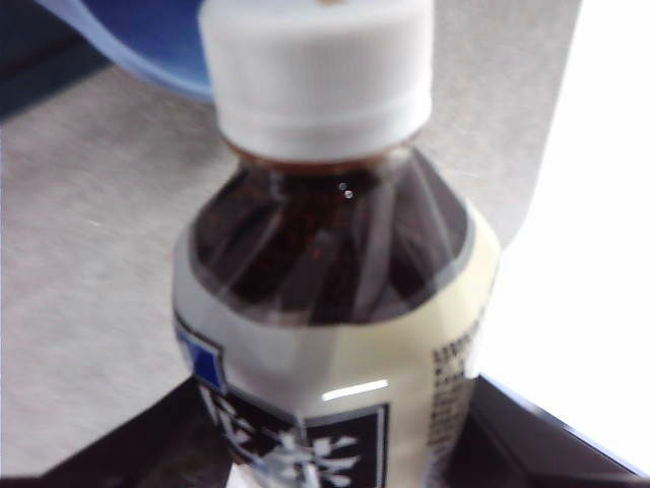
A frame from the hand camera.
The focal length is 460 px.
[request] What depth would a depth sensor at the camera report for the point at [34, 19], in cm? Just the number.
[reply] 15.2
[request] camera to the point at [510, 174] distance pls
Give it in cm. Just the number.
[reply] 62.2
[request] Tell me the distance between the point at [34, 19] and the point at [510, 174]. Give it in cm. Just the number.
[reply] 58.1
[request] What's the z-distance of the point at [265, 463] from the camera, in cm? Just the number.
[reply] 6.5
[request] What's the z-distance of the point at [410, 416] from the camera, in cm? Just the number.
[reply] 6.5
